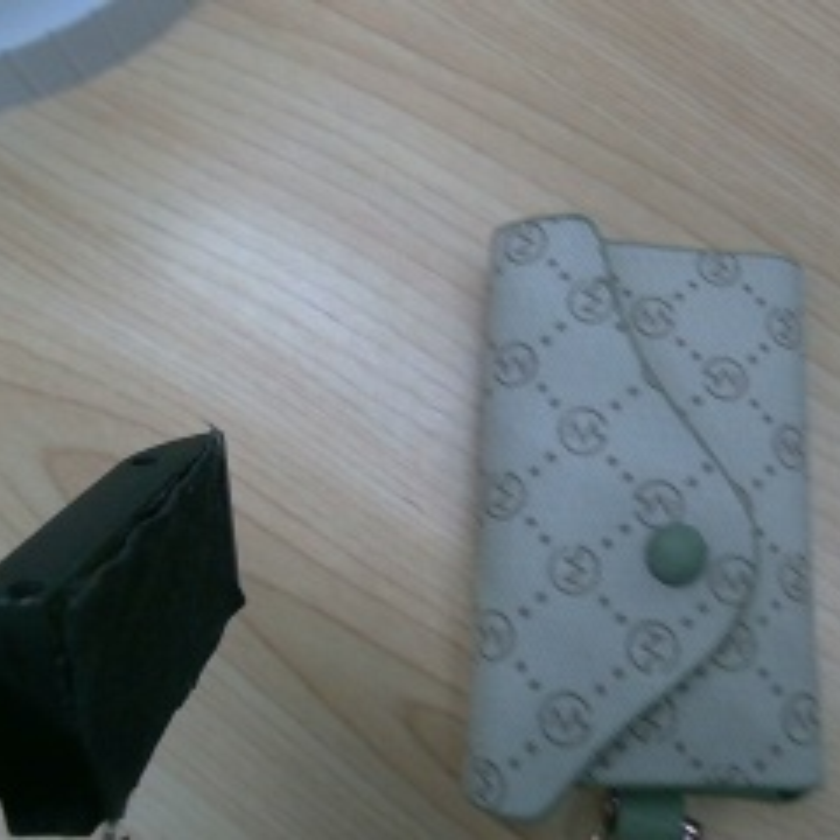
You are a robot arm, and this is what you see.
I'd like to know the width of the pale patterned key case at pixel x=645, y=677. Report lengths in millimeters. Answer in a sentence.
The real-world width of the pale patterned key case at pixel x=645, y=677 is close to 62 millimeters.
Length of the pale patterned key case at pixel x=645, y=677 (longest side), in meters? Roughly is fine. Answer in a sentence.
At its longest, the pale patterned key case at pixel x=645, y=677 measures roughly 0.10 meters.
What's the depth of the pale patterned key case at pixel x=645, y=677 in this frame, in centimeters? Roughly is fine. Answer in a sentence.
From where the picture was taken, the pale patterned key case at pixel x=645, y=677 is about 13 centimeters away.
